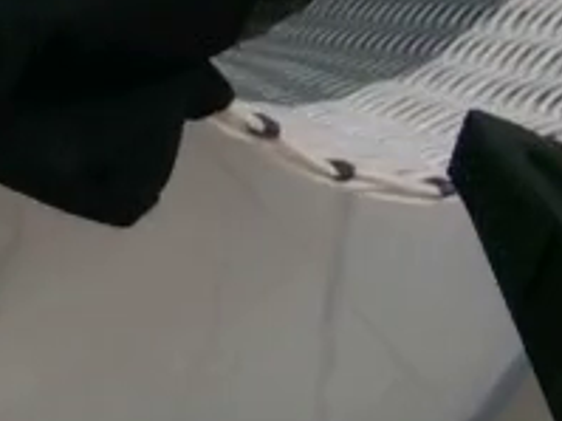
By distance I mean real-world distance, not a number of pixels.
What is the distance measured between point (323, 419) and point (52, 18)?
0.873m

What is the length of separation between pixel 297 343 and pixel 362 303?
3.32 inches

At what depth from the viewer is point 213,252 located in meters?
0.895

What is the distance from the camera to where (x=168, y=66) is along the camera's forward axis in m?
0.271

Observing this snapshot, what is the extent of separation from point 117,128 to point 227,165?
0.606 m

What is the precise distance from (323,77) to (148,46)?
28.6cm

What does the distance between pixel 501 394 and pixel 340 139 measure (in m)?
0.874

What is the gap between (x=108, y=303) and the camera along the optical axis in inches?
33.36

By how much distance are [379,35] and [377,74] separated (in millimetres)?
58

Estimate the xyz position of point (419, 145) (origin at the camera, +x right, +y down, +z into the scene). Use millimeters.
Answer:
(55, -28, 412)

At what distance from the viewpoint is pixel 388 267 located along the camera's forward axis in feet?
3.379

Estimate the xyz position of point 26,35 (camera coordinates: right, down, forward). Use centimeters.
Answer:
(-6.4, -4.5, 22.5)

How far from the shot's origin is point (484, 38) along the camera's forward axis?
0.531 metres

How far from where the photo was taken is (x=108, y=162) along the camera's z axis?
26.5 cm

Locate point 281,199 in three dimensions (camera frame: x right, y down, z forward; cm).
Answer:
(-0.3, -1.2, 92.1)

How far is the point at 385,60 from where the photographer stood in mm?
543

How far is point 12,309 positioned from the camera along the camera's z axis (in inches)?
31.16

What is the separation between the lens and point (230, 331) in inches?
36.97
